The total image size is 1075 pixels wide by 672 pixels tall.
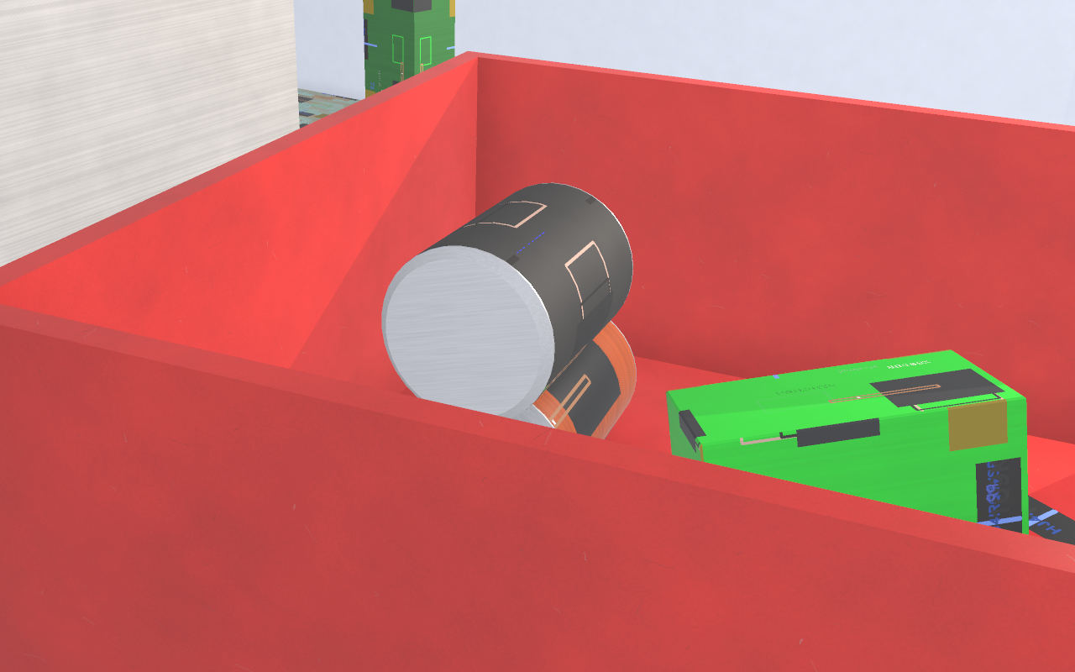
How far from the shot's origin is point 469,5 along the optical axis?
4.472 m

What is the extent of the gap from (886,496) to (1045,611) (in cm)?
22.4

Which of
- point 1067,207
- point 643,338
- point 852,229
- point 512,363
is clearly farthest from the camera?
point 643,338

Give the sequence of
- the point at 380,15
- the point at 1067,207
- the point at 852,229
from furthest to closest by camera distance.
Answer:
the point at 380,15, the point at 852,229, the point at 1067,207

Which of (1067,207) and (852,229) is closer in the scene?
(1067,207)

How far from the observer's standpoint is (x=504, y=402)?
47.3cm

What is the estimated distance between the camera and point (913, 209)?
0.631 meters

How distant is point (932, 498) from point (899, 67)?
140.84 inches

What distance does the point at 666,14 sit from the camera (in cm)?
411.6

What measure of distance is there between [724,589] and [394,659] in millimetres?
105

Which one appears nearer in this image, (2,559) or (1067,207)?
(2,559)

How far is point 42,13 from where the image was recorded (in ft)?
2.775

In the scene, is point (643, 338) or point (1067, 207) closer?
point (1067, 207)

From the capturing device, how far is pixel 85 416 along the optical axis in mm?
353

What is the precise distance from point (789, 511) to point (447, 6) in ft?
1.861

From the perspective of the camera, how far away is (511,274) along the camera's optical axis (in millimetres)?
455

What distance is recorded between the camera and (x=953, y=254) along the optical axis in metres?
0.633

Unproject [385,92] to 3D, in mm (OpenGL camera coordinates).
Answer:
(-76, 122, -607)

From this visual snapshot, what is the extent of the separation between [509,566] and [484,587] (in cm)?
1.1

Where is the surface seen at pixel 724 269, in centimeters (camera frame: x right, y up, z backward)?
(10.5, 3.8, -68.3)

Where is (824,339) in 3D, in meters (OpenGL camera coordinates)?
(0.160, -0.002, -0.677)

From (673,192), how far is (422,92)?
0.496ft

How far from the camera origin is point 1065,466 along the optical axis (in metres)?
0.627
